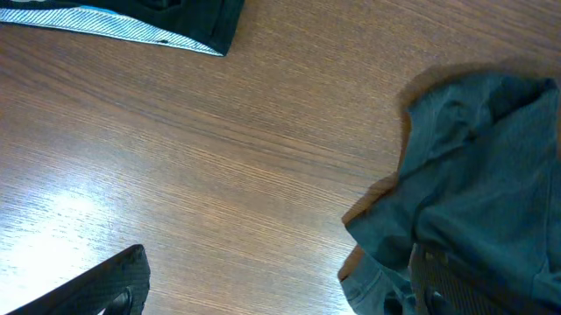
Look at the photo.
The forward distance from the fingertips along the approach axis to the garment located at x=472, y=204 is 0.16 m.
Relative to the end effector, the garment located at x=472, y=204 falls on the right.
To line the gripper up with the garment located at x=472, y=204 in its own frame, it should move 0.19 m to the right and 0.09 m down.
